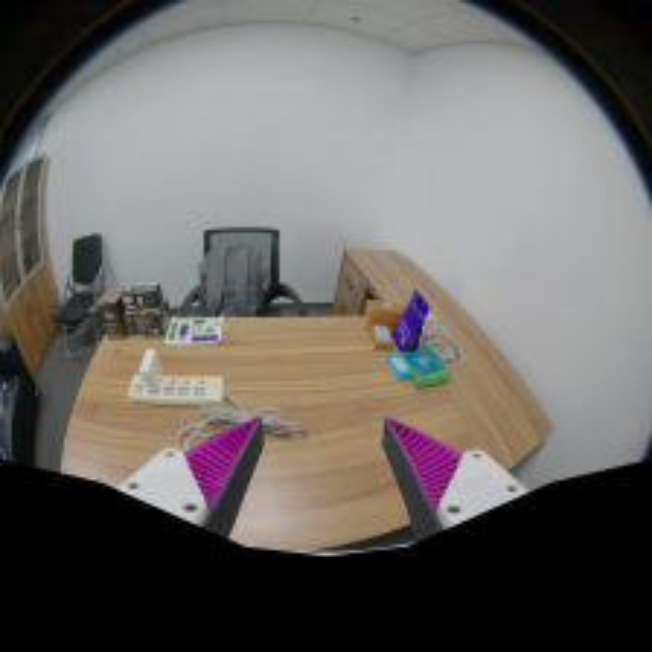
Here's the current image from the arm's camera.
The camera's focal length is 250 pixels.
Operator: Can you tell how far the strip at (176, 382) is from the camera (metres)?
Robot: The strip at (176, 382) sits about 0.539 m away.
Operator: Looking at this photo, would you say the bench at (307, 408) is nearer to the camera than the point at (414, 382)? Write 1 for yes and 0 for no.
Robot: 1
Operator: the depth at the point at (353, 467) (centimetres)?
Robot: It's 48.9 cm away.
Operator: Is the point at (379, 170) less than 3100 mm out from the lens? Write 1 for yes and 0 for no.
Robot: 1
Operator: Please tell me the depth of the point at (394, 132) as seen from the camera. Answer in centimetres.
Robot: Estimated at 146.8 cm.
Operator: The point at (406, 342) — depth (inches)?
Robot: Approximately 31.8 in.
